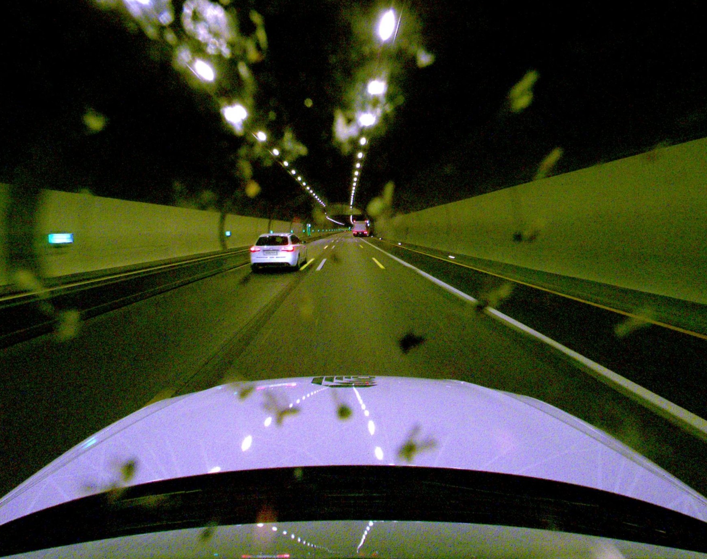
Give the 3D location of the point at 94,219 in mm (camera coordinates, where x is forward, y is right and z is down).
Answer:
(15277, -10520, -2387)

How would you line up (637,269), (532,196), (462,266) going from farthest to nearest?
(462,266) → (532,196) → (637,269)

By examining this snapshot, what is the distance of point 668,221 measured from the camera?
8.28 meters

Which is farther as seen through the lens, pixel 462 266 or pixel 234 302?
pixel 462 266

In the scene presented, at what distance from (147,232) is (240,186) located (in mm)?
12700

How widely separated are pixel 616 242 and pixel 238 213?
31.5m

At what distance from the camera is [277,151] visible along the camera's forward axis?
2783cm

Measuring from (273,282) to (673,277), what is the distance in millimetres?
9385

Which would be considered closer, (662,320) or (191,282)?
(662,320)

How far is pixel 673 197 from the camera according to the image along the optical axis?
26.4 feet

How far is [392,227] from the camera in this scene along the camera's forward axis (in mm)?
55328

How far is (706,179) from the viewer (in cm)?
727

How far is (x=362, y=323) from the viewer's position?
648 cm

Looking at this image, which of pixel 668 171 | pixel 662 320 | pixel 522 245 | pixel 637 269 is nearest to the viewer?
pixel 662 320

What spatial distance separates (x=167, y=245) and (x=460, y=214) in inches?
661

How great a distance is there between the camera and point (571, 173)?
438 inches

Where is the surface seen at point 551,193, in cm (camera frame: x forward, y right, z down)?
(1249, 630, -274)

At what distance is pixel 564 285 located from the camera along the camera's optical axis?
9814mm

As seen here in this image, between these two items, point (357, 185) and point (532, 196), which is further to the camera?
point (357, 185)

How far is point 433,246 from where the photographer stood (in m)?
28.3

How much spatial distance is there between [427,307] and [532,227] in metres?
8.36

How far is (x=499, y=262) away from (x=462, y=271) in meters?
3.05

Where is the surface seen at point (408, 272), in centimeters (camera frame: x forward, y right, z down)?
(1398, 192, -30)
